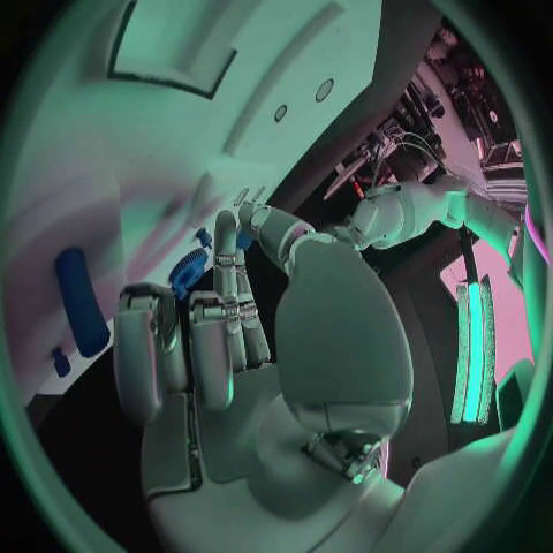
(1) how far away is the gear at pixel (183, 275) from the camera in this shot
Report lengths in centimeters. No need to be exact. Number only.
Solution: 19
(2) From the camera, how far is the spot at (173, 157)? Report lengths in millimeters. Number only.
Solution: 68
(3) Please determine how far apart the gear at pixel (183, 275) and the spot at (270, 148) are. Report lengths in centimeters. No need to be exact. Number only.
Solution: 16
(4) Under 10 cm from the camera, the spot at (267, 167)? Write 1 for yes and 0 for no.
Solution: 0
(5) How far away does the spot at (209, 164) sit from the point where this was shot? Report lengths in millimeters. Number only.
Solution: 97
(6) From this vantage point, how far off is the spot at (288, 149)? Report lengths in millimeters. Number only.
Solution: 155
